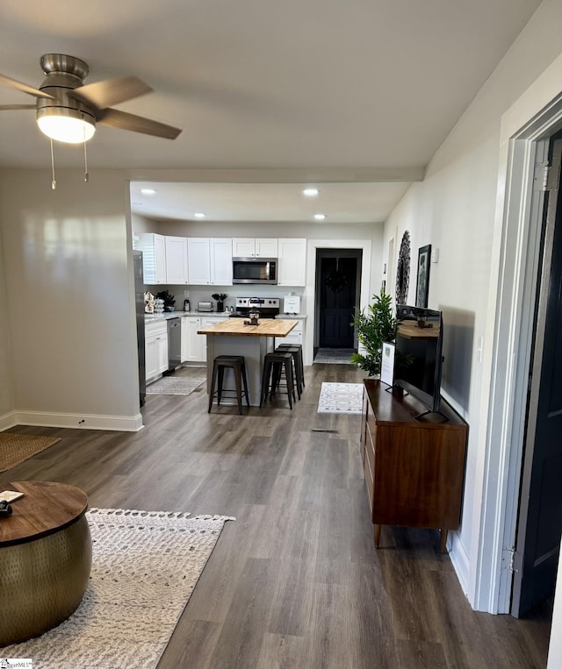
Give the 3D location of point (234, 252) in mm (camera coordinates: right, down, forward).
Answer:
(-831, -1459, 7191)

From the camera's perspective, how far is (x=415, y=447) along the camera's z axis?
86.3 inches

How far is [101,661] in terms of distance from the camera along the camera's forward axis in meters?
1.62

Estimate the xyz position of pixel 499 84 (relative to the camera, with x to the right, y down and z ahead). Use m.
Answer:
(0.99, -1.13, 1.84)

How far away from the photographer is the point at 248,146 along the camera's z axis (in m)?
3.05

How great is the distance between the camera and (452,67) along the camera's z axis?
188 centimetres

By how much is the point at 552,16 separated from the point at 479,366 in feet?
4.50

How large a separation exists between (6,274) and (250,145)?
2.88 metres

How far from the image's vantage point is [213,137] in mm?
2852

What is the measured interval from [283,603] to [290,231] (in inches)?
244

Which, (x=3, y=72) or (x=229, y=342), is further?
(x=229, y=342)

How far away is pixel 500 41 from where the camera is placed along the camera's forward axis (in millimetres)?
1660

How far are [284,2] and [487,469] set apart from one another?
205 centimetres

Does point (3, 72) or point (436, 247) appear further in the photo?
point (436, 247)

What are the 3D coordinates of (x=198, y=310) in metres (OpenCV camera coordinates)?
(-1.53, -0.44, 7.51)

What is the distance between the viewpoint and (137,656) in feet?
5.42

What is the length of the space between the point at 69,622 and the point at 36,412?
3.01 meters

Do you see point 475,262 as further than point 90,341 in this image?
No

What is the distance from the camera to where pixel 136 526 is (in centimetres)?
251

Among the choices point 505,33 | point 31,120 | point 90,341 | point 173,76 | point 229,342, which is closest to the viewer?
point 505,33

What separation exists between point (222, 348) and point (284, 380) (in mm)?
1570

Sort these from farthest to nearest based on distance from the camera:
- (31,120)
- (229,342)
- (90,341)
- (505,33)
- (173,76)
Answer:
(229,342)
(90,341)
(31,120)
(173,76)
(505,33)

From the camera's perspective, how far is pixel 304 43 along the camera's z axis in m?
1.70
